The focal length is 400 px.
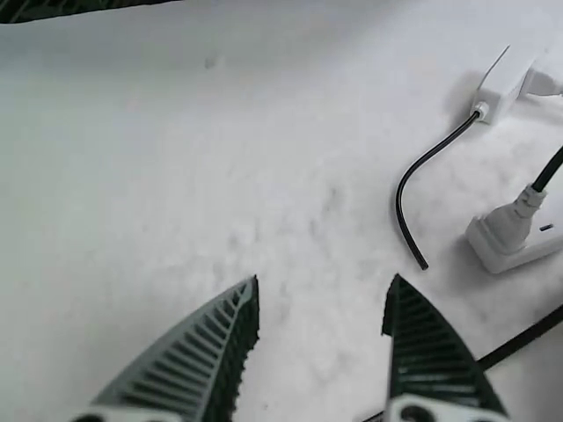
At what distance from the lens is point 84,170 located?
31.2cm

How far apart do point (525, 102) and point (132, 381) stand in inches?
11.89

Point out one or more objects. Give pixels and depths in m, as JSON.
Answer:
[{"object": "block", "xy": [515, 233], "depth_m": 0.197}]

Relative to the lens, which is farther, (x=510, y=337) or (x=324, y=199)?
(x=324, y=199)

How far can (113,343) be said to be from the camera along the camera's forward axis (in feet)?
0.756

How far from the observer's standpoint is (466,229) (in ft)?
0.757

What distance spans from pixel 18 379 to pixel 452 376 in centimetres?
24.4

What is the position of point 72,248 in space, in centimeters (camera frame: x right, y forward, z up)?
(-14.3, 27.3, -2.5)

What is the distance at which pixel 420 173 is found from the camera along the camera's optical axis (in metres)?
0.261

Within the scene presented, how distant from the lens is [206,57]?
370mm

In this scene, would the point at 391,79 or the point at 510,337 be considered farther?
the point at 391,79

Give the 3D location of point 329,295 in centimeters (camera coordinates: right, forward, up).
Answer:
(2.7, 22.5, -4.8)

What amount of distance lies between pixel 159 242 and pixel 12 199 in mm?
138

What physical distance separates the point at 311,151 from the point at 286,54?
0.118 metres

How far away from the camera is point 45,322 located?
24.5 centimetres

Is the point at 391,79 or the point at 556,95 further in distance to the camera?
the point at 391,79

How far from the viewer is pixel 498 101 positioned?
260 mm

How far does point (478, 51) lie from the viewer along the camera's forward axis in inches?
12.45
